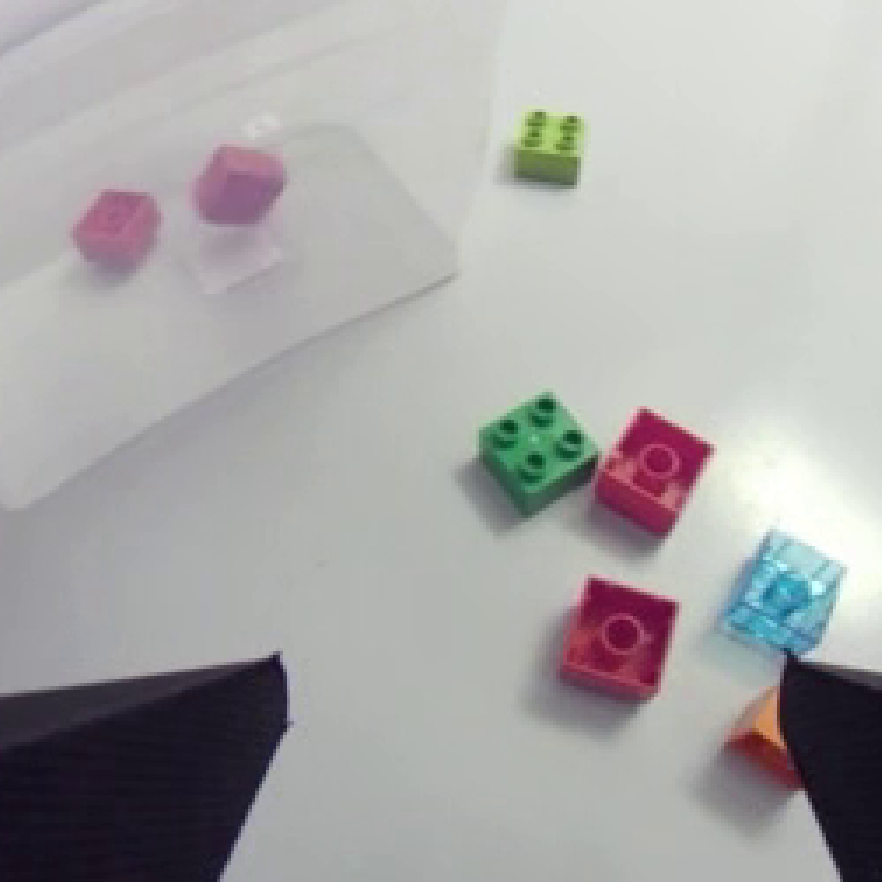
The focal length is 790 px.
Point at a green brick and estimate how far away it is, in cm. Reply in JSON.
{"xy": [537, 449], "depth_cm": 27.5}
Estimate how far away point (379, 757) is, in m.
0.245
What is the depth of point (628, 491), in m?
0.271
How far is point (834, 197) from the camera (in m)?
0.378
